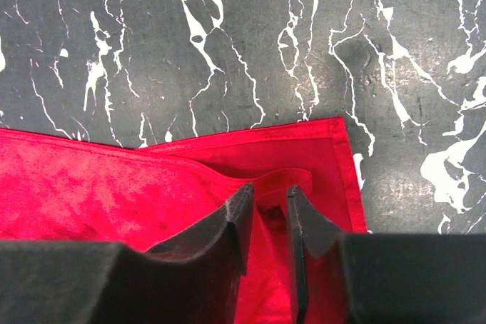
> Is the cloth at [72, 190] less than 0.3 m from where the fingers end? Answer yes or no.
yes
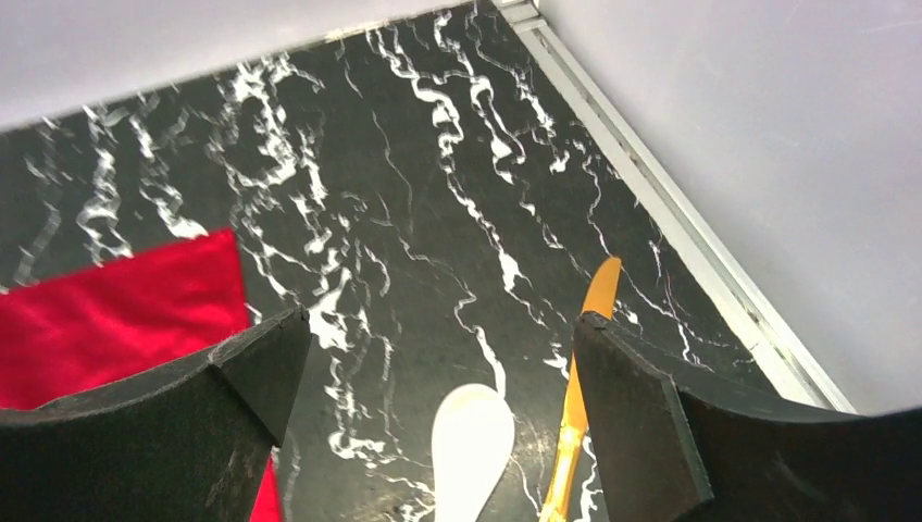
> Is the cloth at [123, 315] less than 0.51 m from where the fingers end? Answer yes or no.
yes
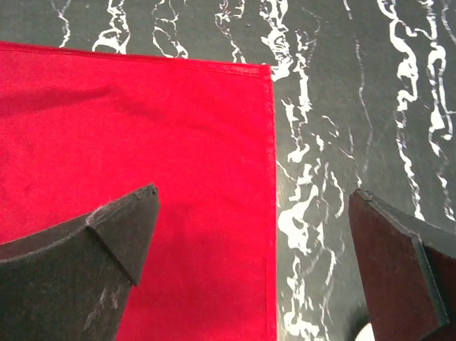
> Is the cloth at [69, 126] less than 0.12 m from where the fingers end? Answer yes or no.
no
